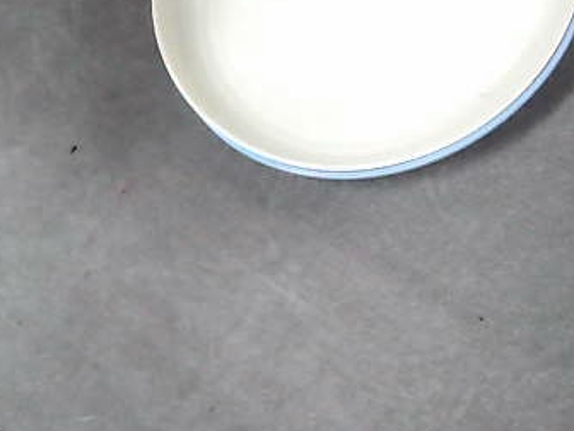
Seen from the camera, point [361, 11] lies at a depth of sixteen inches.
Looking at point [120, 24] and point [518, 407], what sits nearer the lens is point [518, 407].
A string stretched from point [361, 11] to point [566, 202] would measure five inches.
